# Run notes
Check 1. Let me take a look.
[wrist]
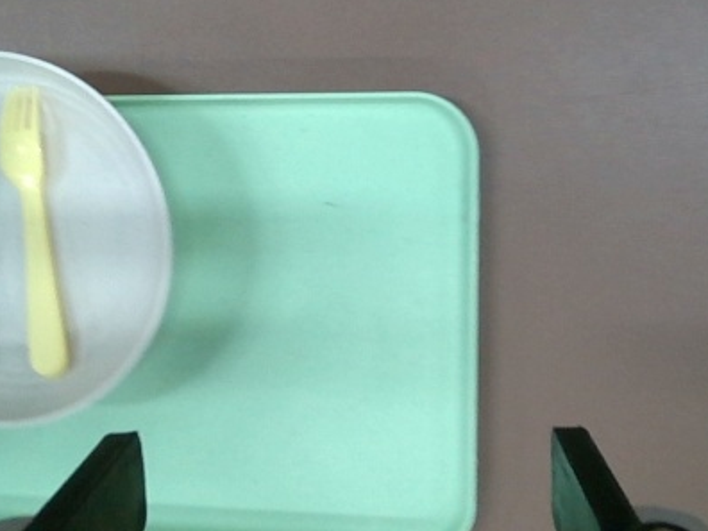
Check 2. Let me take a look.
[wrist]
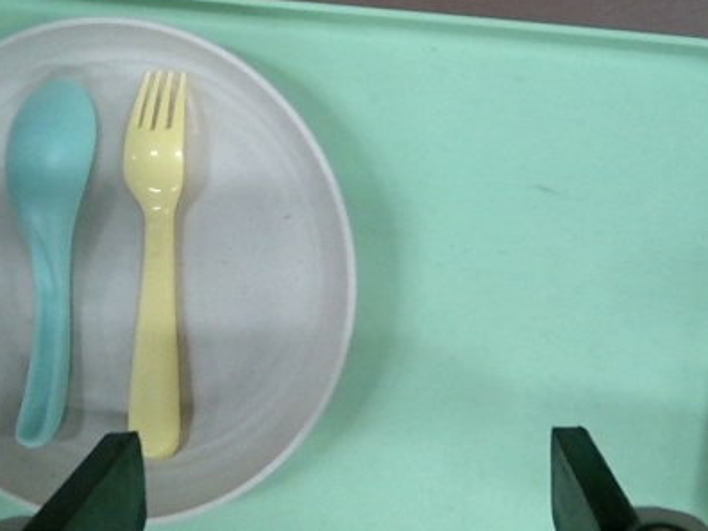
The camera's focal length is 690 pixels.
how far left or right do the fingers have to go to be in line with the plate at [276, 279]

3.6 cm left.

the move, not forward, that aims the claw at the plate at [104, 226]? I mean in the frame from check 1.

Translate 15.4 cm left and 1.2 cm up.

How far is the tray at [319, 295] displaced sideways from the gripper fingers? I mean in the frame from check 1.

Estimate: 2.9 cm left.

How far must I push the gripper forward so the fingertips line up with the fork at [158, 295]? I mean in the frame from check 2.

The fork at [158, 295]: 11.8 cm.

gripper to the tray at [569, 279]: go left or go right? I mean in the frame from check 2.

My answer: right.

